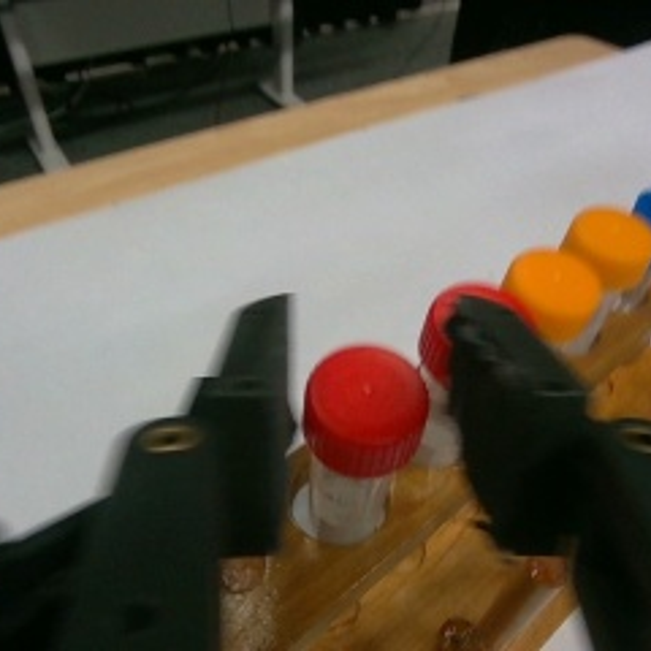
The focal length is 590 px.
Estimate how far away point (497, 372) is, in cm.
7.9
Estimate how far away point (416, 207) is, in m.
0.379
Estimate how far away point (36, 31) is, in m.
1.469
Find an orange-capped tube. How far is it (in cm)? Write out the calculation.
Pixel: (551, 280)
Endpoints: (520, 255), (587, 322)
Apparent size = √((587 - 520)² + (322 - 255)²) = 95 px
True size ≈ 2.1 cm
Depth = focal length · true size / apparent size = 590 · 2.1 / 95 = 13.0 cm
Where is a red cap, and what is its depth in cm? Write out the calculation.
Pixel: (367, 397)
Endpoints: (366, 348), (366, 476)
Apparent size = 476 - 348 = 128 px
True size ≈ 2.1 cm
Depth = focal length · true size / apparent size = 590 · 2.1 / 128 = 9.7 cm
